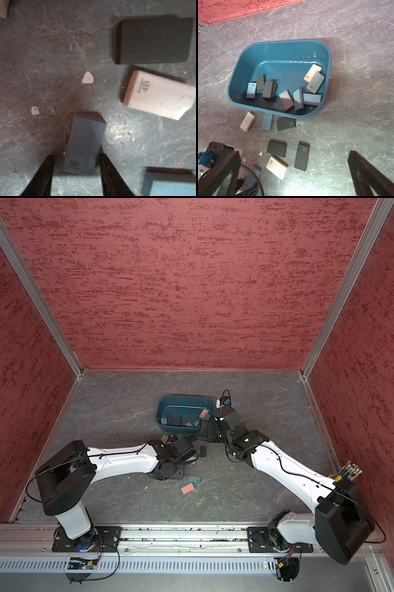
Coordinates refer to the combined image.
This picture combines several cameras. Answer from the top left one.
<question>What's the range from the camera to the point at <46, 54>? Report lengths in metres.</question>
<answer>0.074</answer>
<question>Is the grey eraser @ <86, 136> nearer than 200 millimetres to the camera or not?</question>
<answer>yes</answer>
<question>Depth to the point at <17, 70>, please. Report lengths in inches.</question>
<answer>2.8</answer>
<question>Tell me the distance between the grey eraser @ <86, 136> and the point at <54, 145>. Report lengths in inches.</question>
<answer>1.3</answer>
